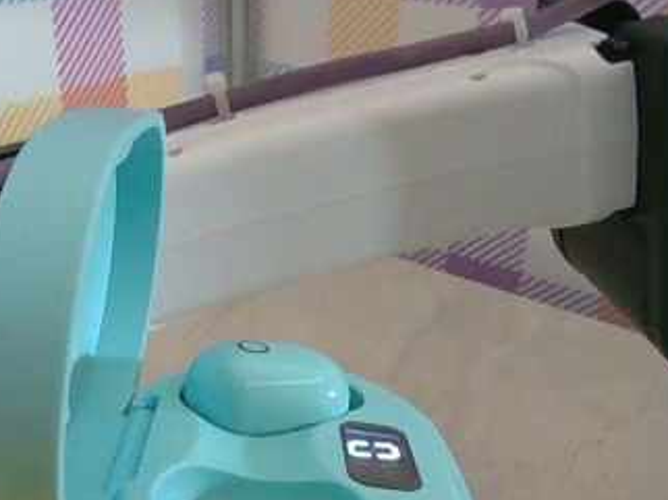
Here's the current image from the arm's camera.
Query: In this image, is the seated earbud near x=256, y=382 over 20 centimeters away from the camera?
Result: No
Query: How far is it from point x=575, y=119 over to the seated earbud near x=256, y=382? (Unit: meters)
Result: 0.178 meters
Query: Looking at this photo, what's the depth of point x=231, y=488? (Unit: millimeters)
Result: 85 millimeters
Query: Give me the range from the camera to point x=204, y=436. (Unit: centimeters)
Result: 9.1 centimeters
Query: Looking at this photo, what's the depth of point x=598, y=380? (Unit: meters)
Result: 0.676 meters
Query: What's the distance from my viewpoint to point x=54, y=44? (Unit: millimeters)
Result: 781 millimeters
